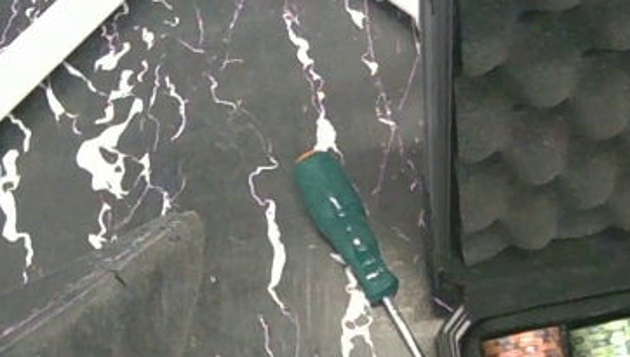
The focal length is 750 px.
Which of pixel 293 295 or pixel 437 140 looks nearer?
pixel 437 140

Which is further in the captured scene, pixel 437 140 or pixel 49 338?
pixel 437 140

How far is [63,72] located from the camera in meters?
0.464

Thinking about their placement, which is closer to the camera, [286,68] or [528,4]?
[528,4]

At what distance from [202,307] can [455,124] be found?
20.5cm

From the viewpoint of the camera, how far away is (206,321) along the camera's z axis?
0.416 metres

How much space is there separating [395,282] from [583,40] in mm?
187

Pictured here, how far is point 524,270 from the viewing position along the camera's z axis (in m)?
0.347

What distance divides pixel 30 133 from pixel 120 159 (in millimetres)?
55

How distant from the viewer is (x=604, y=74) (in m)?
0.264

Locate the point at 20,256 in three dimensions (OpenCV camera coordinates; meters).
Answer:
(-0.157, 0.042, 0.436)

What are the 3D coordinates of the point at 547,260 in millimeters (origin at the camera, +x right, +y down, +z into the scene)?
(110, 39, 348)

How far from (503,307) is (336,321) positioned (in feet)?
0.322

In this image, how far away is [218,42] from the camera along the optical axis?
0.460m

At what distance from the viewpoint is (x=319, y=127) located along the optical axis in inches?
17.32

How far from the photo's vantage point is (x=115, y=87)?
18.03 inches

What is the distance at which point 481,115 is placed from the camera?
27.1cm

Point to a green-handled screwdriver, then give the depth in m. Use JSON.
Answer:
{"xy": [343, 225], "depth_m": 0.401}
